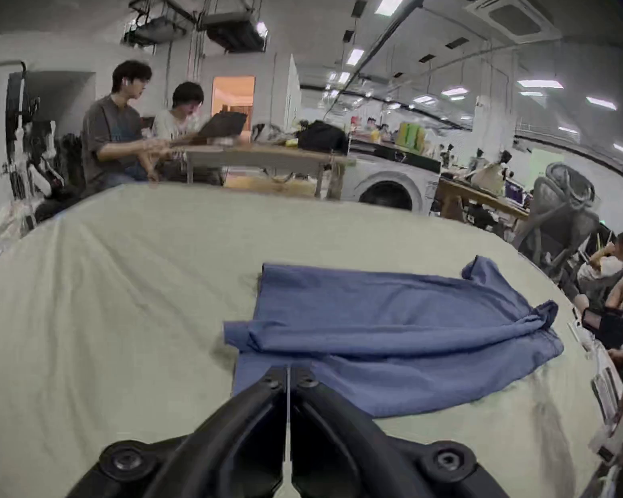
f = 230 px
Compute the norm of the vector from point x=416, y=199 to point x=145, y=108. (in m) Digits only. 5.74
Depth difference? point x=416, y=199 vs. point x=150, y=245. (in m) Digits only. 0.91
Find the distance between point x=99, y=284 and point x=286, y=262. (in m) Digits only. 0.33
